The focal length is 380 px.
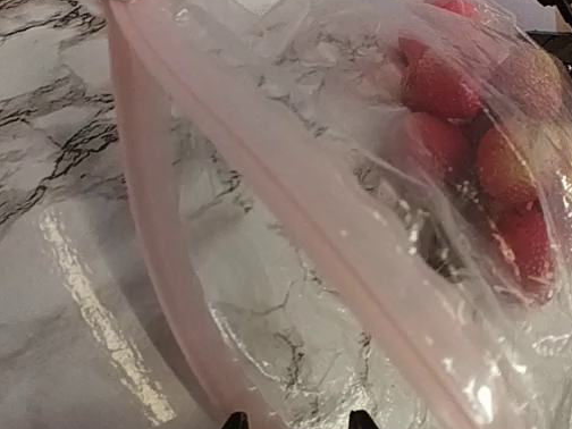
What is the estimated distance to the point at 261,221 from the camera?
14.1cm

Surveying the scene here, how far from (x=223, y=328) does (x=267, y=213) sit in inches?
1.84

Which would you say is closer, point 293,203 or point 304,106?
point 293,203

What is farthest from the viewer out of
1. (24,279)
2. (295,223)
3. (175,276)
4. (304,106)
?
(304,106)

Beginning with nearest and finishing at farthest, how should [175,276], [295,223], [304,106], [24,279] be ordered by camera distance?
[24,279] < [175,276] < [295,223] < [304,106]

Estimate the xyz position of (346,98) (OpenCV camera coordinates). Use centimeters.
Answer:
(3.1, -6.0, 18.9)

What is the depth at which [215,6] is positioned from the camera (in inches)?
7.17

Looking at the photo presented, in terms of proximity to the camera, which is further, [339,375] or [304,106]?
[304,106]

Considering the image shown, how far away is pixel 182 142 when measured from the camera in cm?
13.9

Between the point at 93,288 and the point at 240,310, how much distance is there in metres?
0.048

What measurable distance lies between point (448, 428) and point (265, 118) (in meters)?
0.157

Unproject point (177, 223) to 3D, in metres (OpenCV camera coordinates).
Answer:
(-0.036, 0.003, 0.125)

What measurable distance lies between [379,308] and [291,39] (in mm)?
147

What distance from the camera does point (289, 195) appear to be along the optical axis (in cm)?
14.5

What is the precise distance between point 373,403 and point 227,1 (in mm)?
209

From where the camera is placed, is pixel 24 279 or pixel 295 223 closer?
pixel 24 279

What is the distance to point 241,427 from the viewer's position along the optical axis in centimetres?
8.2

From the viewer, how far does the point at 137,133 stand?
0.130 metres

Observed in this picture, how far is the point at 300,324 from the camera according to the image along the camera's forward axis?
130mm

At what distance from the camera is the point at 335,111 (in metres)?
0.183

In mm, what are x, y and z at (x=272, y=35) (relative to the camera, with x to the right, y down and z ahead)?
(-7, -97, 192)

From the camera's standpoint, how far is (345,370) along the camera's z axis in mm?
130

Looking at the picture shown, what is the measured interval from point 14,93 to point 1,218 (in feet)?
0.165
